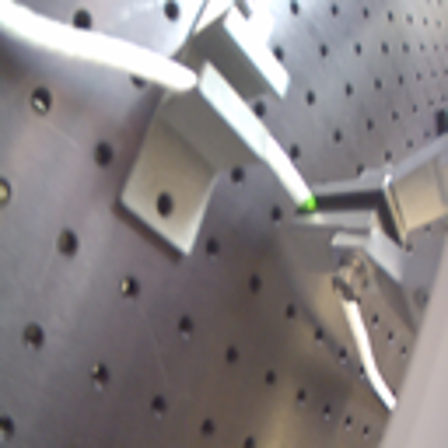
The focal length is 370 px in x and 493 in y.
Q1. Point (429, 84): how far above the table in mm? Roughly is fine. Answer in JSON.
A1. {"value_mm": 0}

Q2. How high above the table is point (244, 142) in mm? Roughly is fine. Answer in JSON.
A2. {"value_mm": 26}

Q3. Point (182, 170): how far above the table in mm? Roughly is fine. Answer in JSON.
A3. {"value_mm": 0}

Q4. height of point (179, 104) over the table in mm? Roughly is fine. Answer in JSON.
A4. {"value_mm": 16}

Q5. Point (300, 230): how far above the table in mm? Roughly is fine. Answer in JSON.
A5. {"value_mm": 26}

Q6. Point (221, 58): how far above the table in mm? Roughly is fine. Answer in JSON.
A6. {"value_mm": 16}

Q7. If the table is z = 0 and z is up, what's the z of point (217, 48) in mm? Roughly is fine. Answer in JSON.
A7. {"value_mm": 18}

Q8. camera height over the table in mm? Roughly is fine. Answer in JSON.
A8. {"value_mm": 116}

